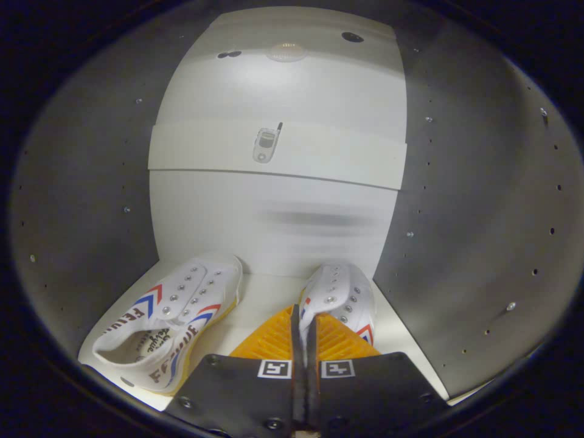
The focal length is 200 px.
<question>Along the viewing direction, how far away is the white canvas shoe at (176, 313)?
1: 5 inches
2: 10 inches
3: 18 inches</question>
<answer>1</answer>
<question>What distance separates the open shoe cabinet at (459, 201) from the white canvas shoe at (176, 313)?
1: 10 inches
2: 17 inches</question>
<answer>1</answer>
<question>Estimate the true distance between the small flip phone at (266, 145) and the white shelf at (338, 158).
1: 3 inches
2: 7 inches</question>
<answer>1</answer>
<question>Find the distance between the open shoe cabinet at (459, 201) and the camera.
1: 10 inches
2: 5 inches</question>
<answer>2</answer>
